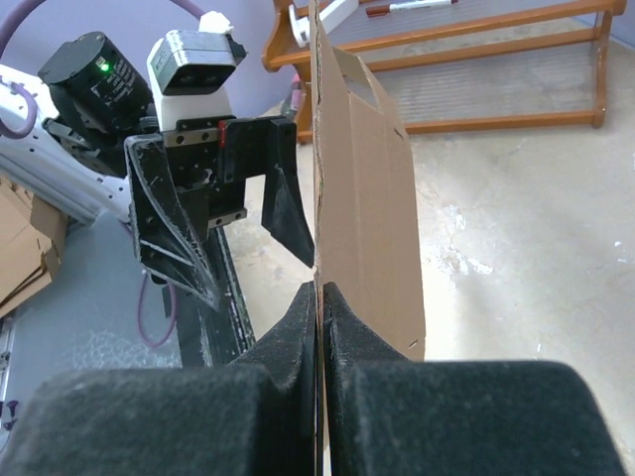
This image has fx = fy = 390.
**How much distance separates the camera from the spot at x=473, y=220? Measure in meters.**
0.541

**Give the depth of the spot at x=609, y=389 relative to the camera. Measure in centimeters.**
39.1

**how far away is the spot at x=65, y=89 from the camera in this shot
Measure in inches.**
11.2

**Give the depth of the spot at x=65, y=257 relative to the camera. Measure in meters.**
0.872

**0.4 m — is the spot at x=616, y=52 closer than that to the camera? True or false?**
False.

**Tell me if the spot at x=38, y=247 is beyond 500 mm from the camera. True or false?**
True.

